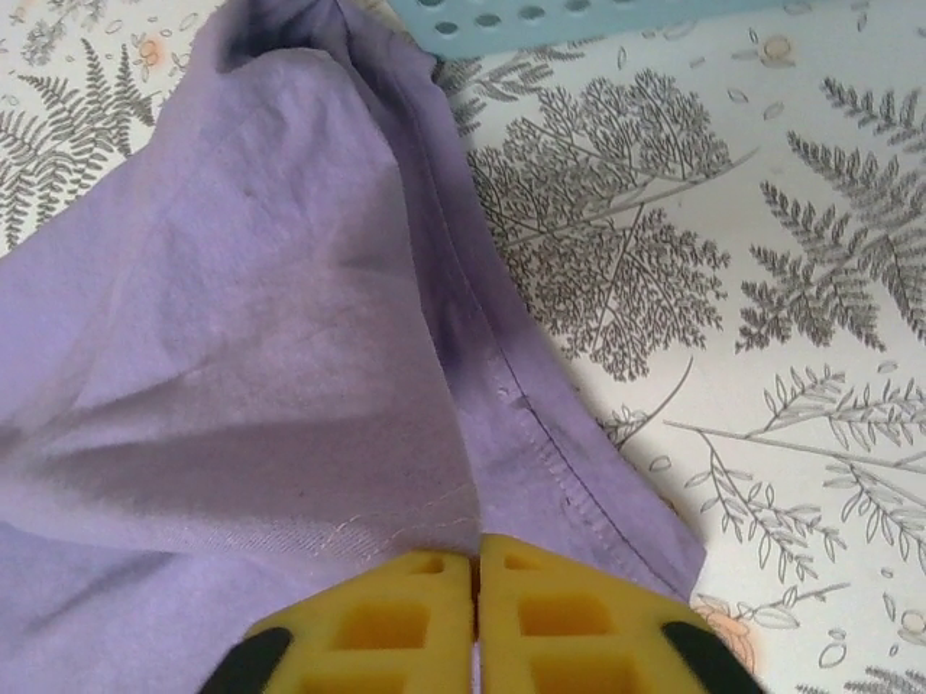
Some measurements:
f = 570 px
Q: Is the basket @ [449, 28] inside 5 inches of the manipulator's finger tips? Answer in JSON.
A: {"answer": false}
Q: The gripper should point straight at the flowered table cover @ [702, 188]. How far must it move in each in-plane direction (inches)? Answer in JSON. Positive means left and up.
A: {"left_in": -3.0, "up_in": 1.6}
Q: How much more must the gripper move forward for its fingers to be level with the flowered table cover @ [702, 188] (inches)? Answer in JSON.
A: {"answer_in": 4.7}
